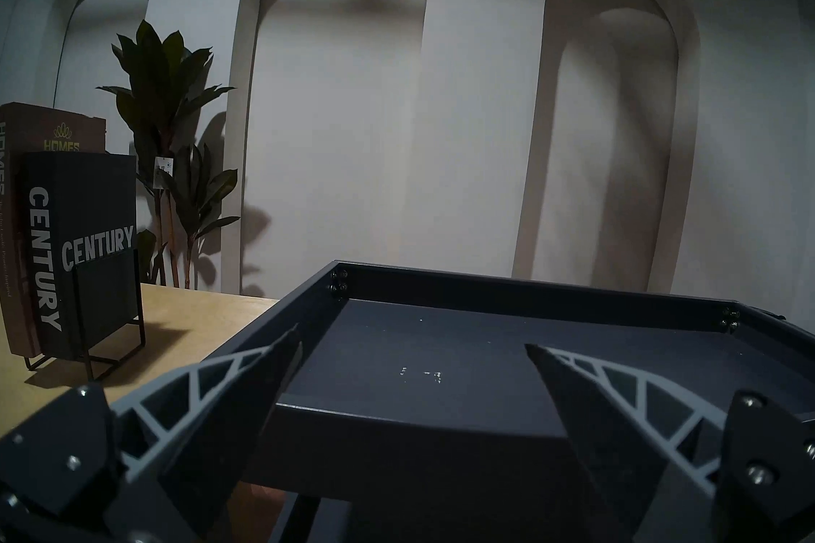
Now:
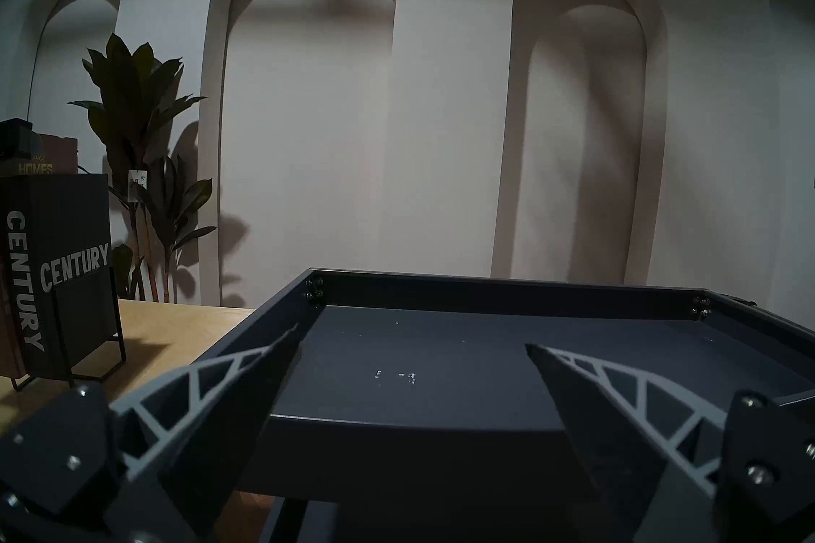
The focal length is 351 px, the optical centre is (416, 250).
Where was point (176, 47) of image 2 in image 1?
[206, 37]
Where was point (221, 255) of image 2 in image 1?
[243, 245]
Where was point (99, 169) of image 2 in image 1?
[126, 152]
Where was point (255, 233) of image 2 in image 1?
[277, 225]
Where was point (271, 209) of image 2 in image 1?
[294, 202]
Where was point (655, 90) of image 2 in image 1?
[686, 97]
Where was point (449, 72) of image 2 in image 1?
[478, 71]
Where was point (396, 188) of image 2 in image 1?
[419, 186]
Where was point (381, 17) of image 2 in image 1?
[412, 14]
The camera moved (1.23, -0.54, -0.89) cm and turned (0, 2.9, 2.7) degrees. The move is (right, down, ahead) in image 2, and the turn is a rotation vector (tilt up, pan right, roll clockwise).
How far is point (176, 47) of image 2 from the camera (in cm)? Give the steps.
Match in image 1: (206, 37)
Lens distortion: too large to triangulate
Depth by eye ≈ 131.4 cm
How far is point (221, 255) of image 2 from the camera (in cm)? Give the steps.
Match in image 1: (243, 245)
Lens distortion: small
Without the rotation = (243, 245) rotated by (0, -2.9, -2.7) degrees = (220, 254)
Disparity in x = 220 - 221 = -1 px, too small to triangulate
Depth by eye ≈ 166.9 cm
